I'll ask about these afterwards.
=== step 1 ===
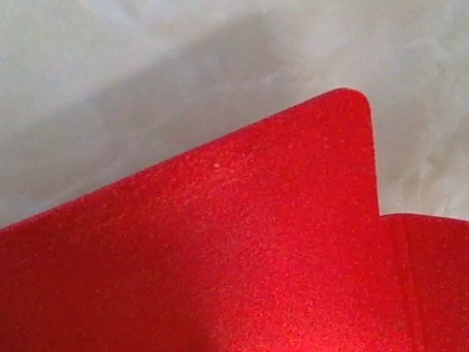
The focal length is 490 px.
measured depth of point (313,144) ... 10 cm.
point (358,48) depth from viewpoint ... 12 cm.
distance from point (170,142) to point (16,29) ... 3 cm.
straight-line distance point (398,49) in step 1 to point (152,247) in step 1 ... 9 cm.
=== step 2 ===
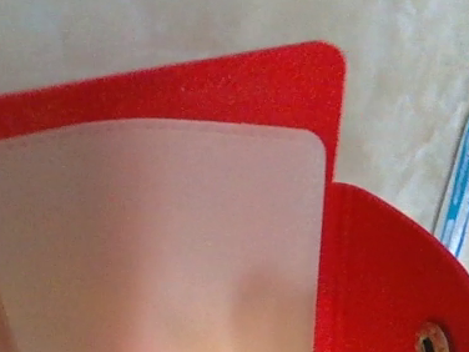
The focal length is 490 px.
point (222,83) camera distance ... 13 cm.
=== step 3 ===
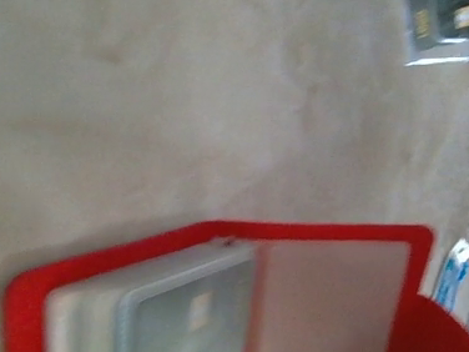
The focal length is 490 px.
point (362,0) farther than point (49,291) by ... 11 cm.
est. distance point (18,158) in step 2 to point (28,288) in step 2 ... 3 cm.
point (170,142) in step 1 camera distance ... 9 cm.
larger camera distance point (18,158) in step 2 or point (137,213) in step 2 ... Point (137,213) in step 2.
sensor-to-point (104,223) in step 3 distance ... 13 cm.
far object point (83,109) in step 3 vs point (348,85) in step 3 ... Point (348,85) in step 3.
